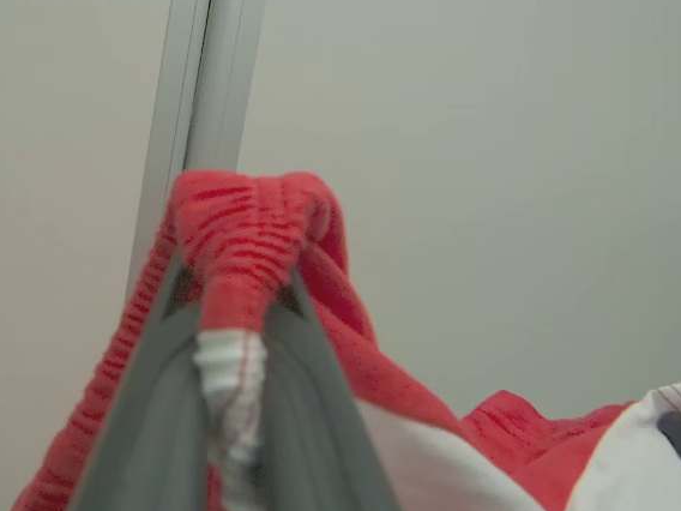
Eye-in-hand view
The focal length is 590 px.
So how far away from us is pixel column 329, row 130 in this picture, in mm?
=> Roughly 456 millimetres.
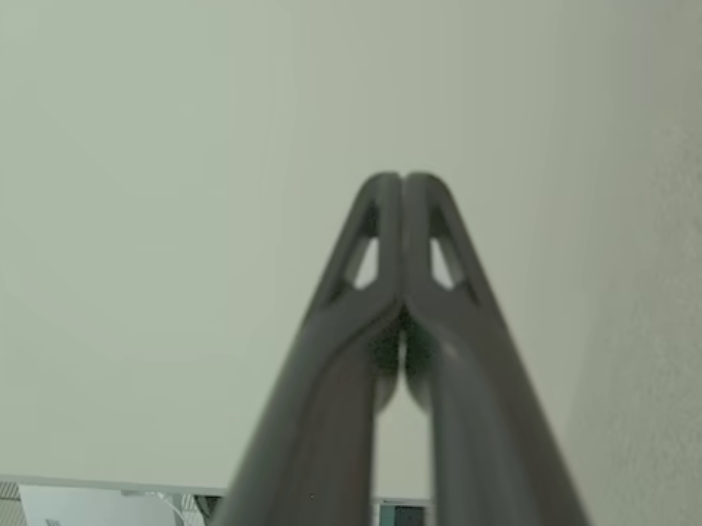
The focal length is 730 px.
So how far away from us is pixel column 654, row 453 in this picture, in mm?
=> Roughly 381 millimetres.
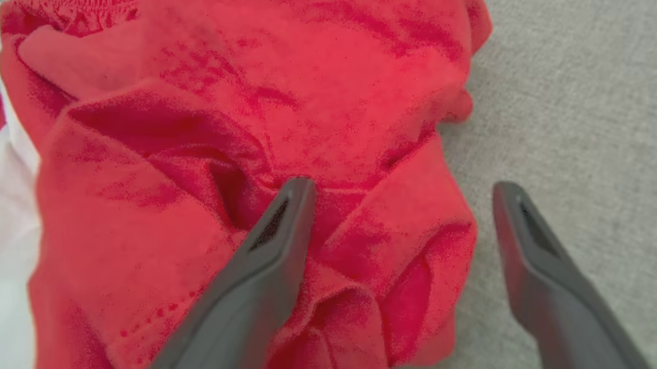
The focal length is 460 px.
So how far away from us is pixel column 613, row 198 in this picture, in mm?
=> Roughly 121 millimetres.
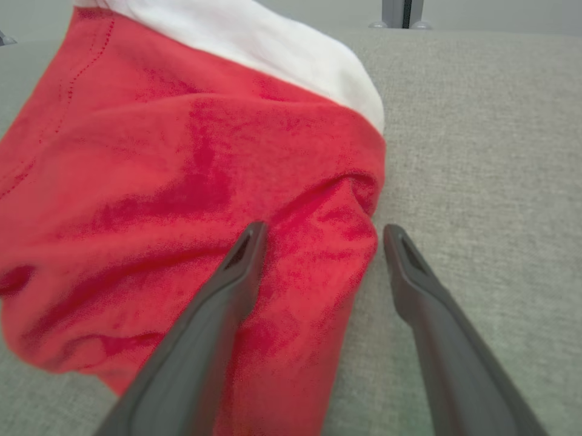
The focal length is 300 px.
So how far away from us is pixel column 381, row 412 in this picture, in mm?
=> Roughly 86 millimetres.
